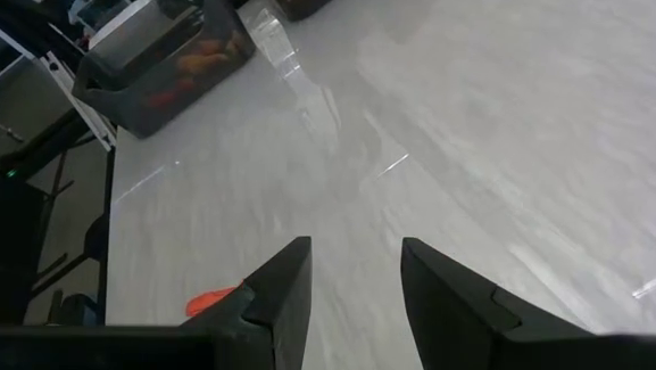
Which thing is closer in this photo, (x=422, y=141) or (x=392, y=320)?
(x=392, y=320)

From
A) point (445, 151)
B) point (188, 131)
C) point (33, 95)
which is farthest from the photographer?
point (33, 95)

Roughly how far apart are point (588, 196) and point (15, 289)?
2.613 m

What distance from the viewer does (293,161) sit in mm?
288

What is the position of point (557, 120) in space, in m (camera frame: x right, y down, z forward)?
(0.128, -0.036, 0.204)

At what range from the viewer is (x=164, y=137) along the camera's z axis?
41.4cm

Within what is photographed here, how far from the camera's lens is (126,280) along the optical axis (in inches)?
11.75

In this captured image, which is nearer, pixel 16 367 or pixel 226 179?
pixel 16 367

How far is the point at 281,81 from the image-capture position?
1.199ft

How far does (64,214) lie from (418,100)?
2.724 meters

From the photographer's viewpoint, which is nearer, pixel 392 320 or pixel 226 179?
pixel 392 320

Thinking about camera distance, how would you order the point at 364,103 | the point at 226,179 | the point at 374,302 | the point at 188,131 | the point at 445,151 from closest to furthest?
the point at 374,302
the point at 445,151
the point at 364,103
the point at 226,179
the point at 188,131

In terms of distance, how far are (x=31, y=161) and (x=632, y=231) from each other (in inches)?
29.12

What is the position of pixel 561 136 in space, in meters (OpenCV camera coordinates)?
(0.126, -0.026, 0.198)

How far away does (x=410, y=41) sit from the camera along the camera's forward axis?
30.5 centimetres

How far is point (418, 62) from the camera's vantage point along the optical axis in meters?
0.287

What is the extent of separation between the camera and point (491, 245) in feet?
0.600

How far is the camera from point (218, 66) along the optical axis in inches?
16.19

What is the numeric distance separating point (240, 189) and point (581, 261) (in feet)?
0.757

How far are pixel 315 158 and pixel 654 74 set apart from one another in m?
0.203

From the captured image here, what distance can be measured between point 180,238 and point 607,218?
0.923ft

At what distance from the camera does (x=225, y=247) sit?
0.268 meters

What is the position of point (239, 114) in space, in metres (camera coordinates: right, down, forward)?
(-0.089, -0.070, 0.367)
